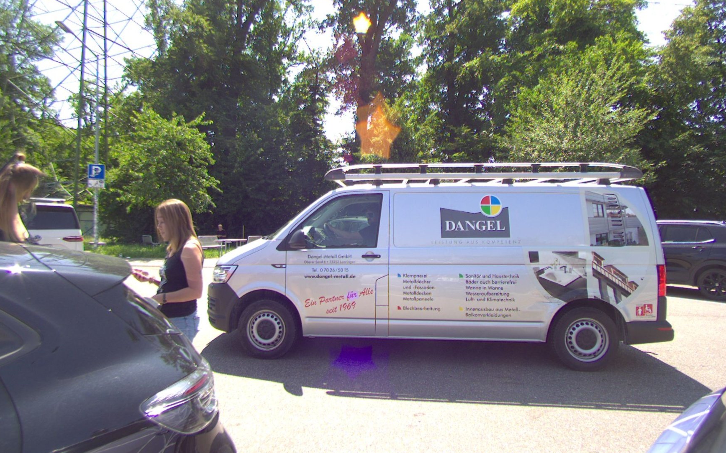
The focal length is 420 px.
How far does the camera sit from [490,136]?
26771 millimetres

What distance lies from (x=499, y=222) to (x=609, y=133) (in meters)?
14.5

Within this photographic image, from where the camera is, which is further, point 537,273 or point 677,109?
point 677,109

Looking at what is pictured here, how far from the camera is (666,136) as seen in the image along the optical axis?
67.8 ft

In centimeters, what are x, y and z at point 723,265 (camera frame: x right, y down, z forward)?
(730, 77, 872)

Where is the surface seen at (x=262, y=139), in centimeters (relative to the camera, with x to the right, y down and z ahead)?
(-746, -617, 3025)

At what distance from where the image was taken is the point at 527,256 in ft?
14.4

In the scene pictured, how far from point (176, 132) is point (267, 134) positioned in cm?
1116

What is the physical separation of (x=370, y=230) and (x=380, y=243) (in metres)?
0.31

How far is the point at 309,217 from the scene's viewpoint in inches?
181

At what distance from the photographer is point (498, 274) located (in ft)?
14.4

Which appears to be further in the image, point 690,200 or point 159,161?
point 690,200

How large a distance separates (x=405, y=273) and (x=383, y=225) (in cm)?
55

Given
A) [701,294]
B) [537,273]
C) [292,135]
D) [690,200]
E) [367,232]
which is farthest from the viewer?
[292,135]

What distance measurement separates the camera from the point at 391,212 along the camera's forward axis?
15.0 feet

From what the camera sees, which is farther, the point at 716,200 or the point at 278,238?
the point at 716,200

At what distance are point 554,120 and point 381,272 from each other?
1624 cm

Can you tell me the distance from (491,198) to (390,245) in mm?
1198

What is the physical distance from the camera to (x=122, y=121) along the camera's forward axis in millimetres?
27201

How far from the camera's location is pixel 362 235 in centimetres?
481

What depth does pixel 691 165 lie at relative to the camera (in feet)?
64.6

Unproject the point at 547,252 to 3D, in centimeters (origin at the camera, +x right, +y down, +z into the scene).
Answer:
(192, 26, 441)

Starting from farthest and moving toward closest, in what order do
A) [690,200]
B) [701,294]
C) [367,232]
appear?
1. [690,200]
2. [701,294]
3. [367,232]
